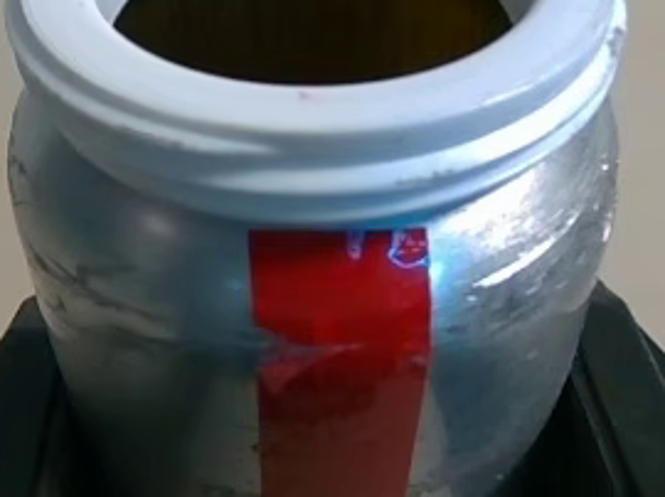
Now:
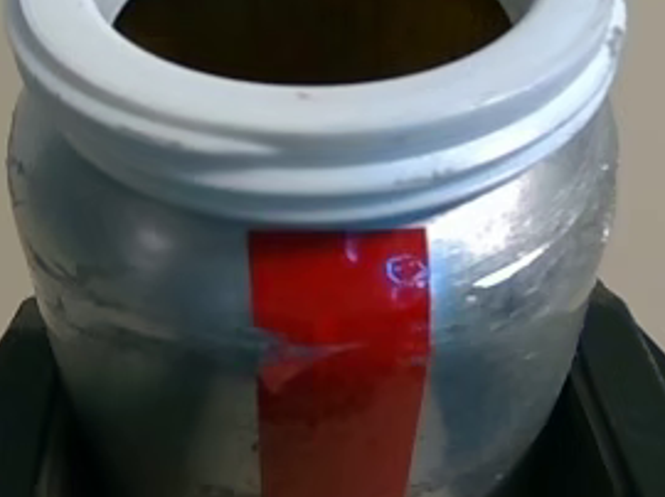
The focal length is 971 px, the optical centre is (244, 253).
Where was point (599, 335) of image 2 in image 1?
on the gripper
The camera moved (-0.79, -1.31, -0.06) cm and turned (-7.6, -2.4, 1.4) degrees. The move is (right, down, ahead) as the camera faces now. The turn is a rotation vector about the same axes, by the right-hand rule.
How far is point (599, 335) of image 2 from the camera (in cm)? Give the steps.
In image 1: it moves with the camera, so can't triangulate
Estimated depth ≈ 9.3 cm
